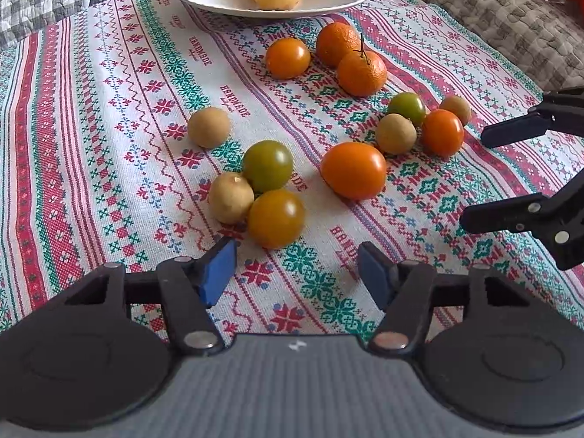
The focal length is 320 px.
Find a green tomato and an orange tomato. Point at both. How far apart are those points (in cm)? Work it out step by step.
Green tomato: pixel (266, 165), depth ≈ 17.4 cm
Orange tomato: pixel (353, 169), depth ≈ 17.6 cm
Gap across the image ≈ 4.7 cm
Depth gap = 17.6 - 17.4 = 0.2 cm
Total distance = sqrt(gap across the image^2 + depth gap^2) = sqrt(4.7^2 + 0.2^2) = 4.7 cm
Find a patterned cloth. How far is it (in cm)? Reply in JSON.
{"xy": [80, 167], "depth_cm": 18.1}
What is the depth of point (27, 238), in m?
0.146
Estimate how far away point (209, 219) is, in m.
0.173
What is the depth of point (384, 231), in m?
0.176
